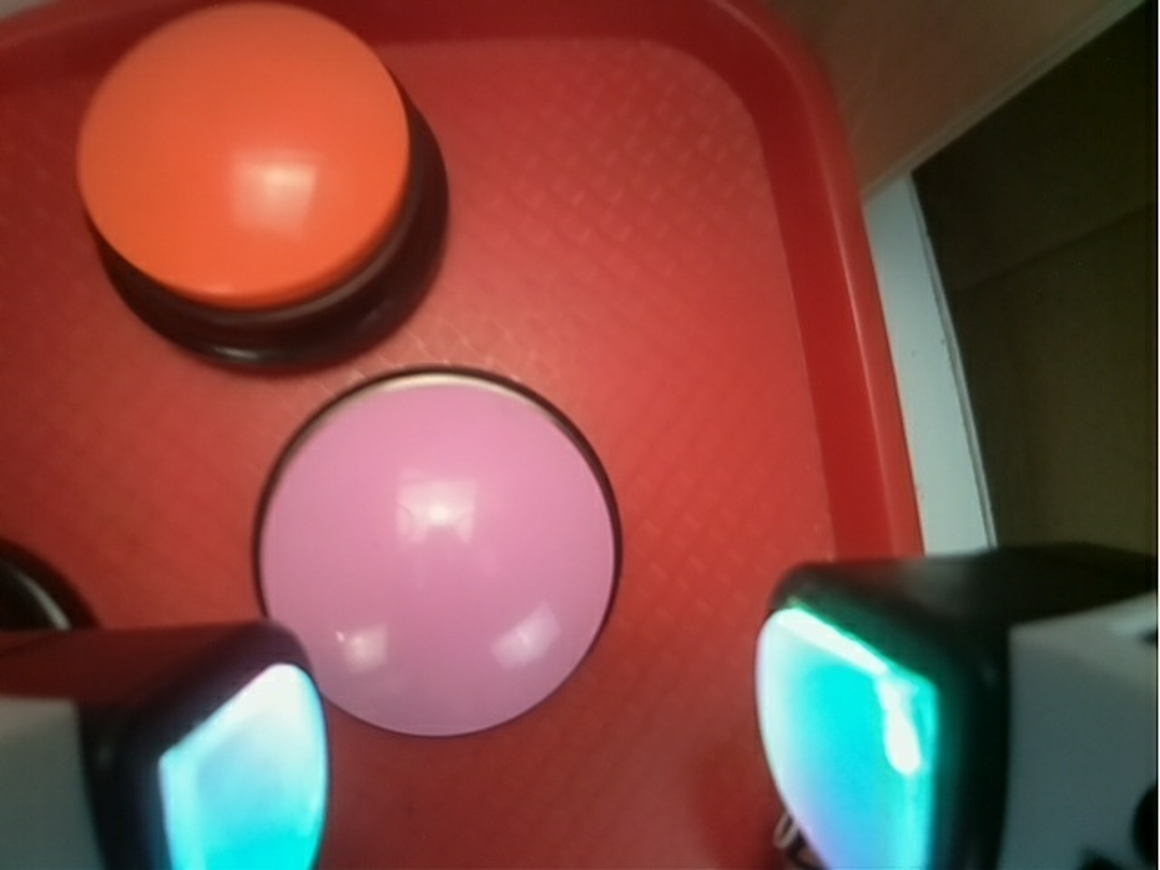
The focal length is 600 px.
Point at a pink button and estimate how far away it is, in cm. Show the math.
Location: (441, 544)
Edges: (339, 401), (544, 696)
Size in the image = √((544 - 339)² + (696 - 401)²) = 359 px
Physical size ≈ 6.9 cm
Depth = focal length × physical size / size in the image = 600 × 6.9 / 359 = 11.5 cm
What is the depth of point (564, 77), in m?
0.161
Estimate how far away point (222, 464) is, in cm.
13.4
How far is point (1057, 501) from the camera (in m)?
0.162
